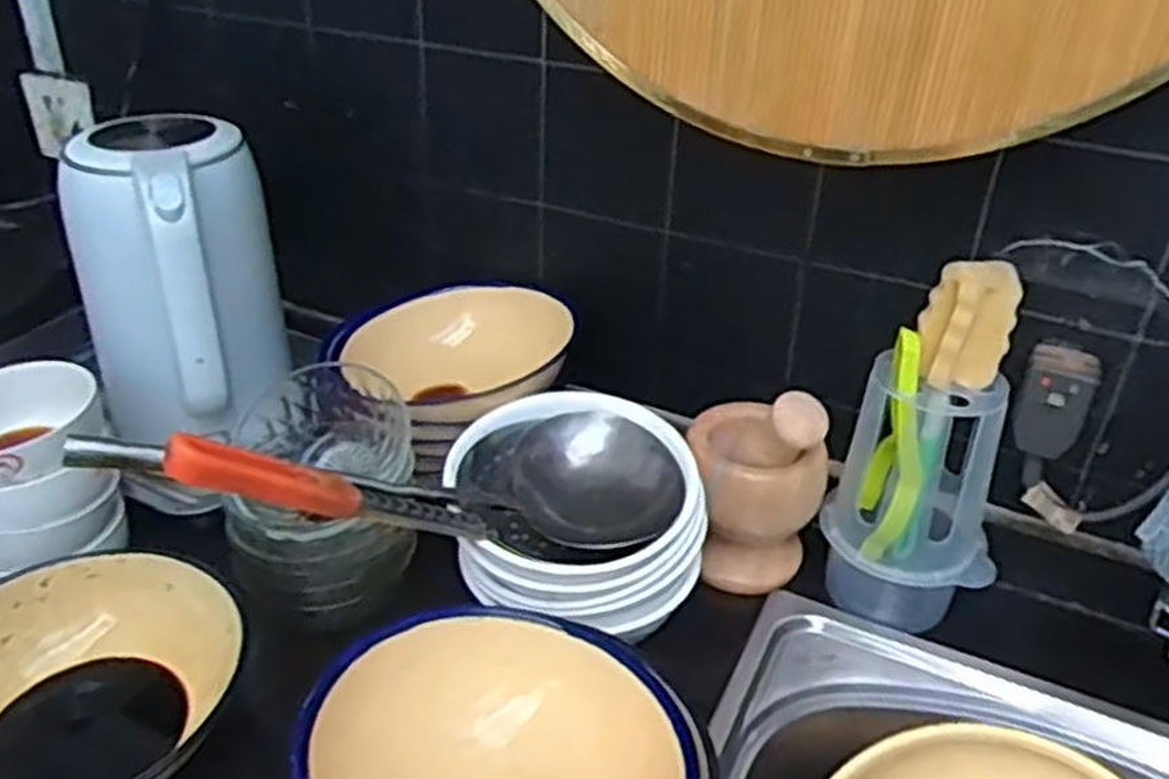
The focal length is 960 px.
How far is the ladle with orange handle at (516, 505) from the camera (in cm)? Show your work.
Edges: (75, 466), (655, 434)
Physical size ≈ 32.1 cm
Size in the image = √((655 − 75)² + (466 − 434)²) = 581 px
Distance from the camera = focal length × physical size / size in the image = 960 × 32.1 / 581 = 53.0 cm
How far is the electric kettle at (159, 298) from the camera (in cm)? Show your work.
Edges: (151, 113), (217, 438)
Physical size ≈ 25.5 cm
Size in the image = √((217 − 151)² + (438 − 113)²) = 332 px
Distance from the camera = focal length × physical size / size in the image = 960 × 25.5 / 332 = 73.7 cm
